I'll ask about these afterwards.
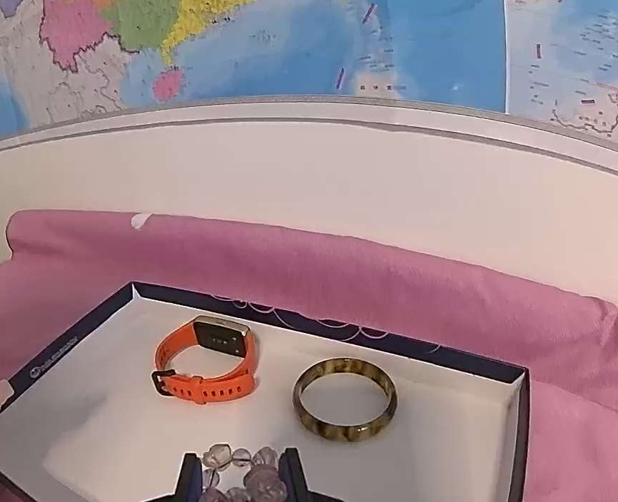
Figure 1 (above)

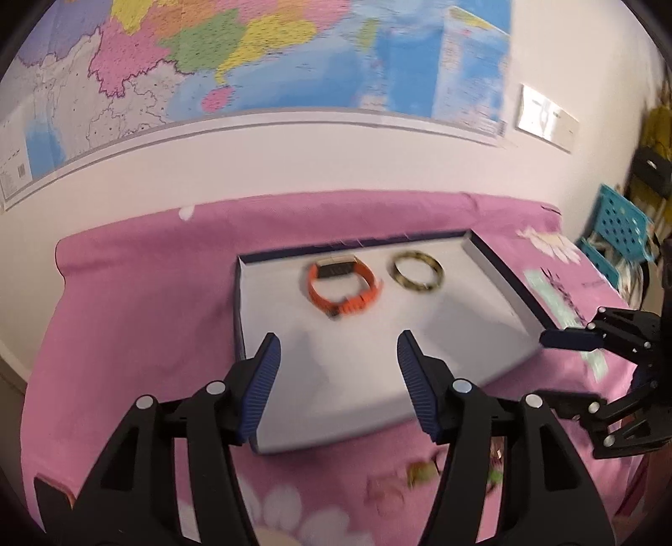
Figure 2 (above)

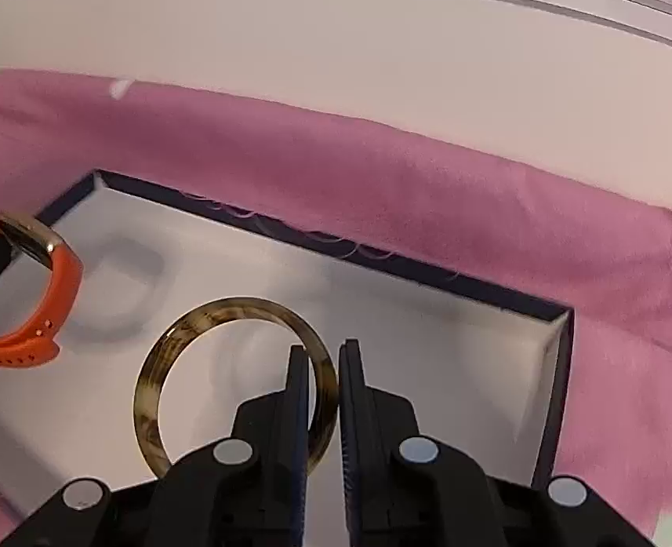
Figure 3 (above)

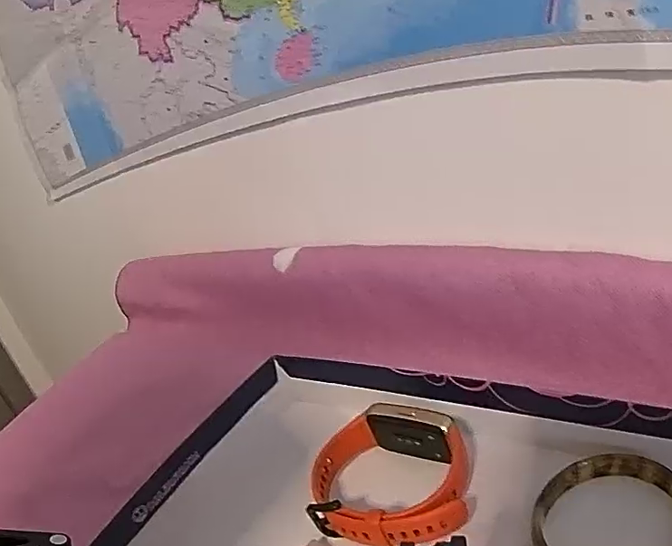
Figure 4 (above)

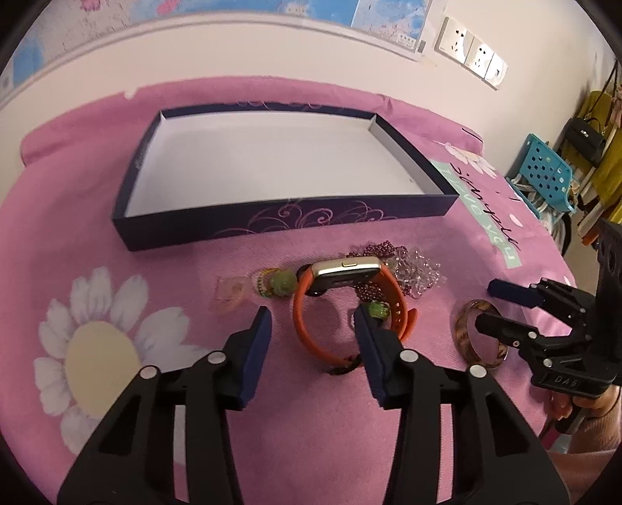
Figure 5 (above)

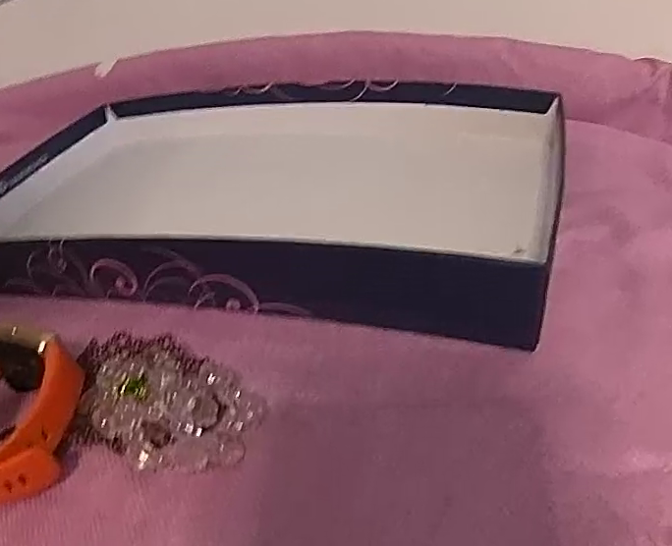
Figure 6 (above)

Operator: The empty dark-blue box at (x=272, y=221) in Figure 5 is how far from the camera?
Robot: 0.158 m
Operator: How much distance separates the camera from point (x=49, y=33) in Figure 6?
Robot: 0.512 m
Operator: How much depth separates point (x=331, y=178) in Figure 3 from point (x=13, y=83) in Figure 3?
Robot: 0.118 m
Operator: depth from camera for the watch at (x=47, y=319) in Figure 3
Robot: 0.149 m
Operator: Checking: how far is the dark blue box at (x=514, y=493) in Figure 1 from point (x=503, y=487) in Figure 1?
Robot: 0.020 m
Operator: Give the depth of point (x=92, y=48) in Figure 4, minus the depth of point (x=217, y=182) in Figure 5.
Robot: 0.281 m
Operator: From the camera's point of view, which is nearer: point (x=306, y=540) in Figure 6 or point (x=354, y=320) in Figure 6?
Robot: Point (x=306, y=540) in Figure 6
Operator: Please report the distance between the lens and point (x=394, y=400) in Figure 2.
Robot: 0.179 m
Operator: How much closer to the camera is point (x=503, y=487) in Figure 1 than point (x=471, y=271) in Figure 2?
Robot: 0.120 m
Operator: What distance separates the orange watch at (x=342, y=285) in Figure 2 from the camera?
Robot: 0.265 m
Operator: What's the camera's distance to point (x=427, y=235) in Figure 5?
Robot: 0.206 m
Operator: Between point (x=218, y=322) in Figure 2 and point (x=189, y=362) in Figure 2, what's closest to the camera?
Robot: Point (x=189, y=362) in Figure 2
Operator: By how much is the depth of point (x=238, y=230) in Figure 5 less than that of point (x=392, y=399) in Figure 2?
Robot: 0.024 m
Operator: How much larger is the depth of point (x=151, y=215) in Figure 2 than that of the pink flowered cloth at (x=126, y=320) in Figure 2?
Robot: 0.071 m
